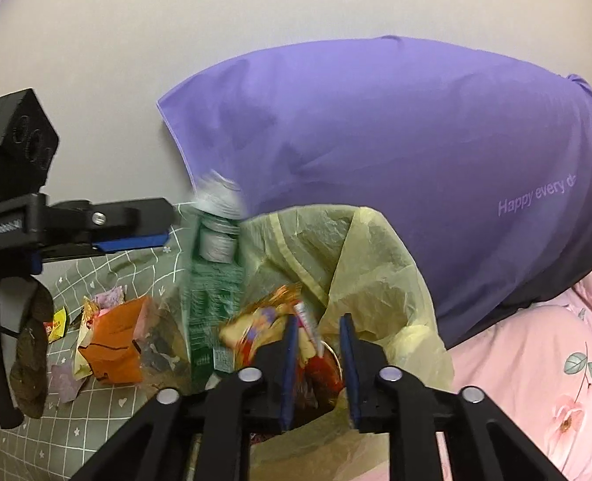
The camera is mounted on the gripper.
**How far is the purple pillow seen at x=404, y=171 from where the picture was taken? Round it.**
12 inches from the camera.

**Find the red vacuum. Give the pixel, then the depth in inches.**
I can't spot any red vacuum.

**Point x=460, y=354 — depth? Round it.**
13 inches, roughly.

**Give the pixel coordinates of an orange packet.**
x=115, y=347

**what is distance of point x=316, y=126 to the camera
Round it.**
The depth is 11 inches.

